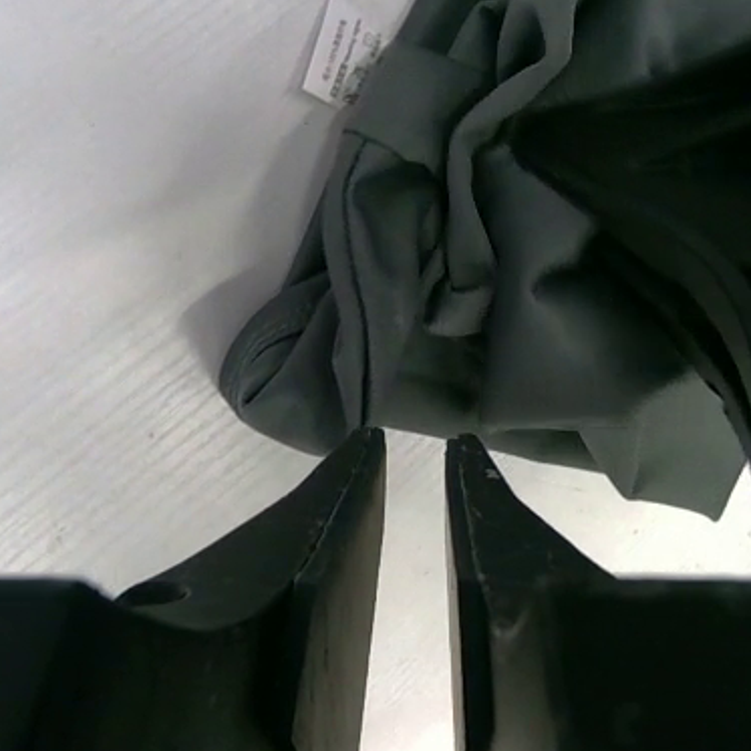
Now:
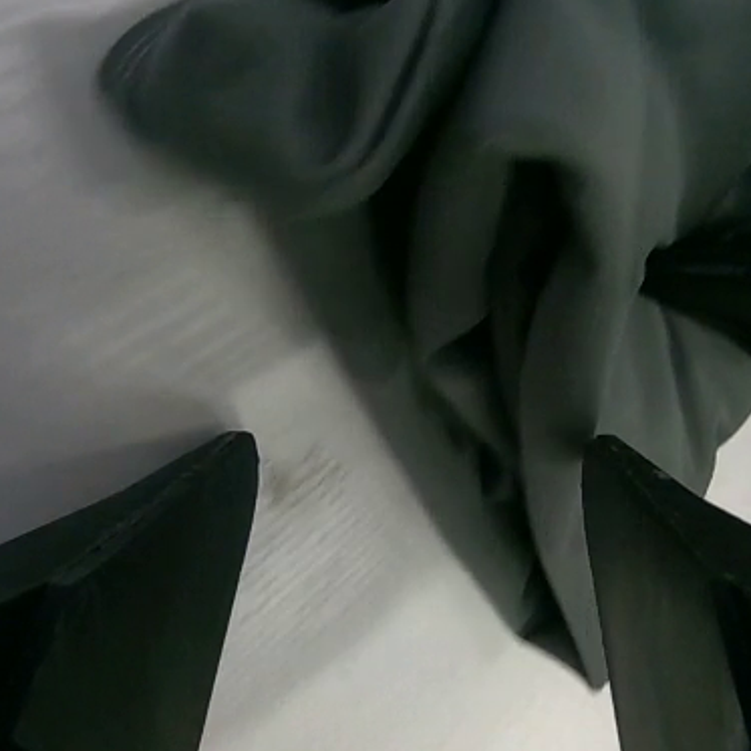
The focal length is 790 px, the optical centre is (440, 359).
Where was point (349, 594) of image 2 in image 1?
[347, 6]
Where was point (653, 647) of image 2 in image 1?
on the gripper
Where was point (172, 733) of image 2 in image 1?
on the gripper
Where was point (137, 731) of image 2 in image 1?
on the gripper
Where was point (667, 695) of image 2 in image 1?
on the gripper
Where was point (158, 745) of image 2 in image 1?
on the gripper
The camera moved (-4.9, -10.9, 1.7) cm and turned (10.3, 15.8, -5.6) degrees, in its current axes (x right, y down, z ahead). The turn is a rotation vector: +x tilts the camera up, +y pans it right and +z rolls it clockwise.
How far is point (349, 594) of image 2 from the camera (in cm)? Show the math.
Match in image 1: (347, 6)
Lens distortion: small
Corrected for the turn = (347, 6) rotated by (-10.3, -15.8, 5.6) degrees = (156, 131)
Shift in y = 131 - 594 = -463 px
Pixels from centre = 131 - 359 = -228 px
Depth = (focal length * move down - pixels from centre * move ahead) / shift = (790 * (-10.9) - (-228) * 1.7) / (-463) = (-8611 - (-387.6)) / (-463) = -8223.4 / (-463) = 17.8 cm
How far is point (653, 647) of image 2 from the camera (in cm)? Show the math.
Match in image 1: it moves with the camera, so can't triangulate
Estimated depth ≈ 9.8 cm
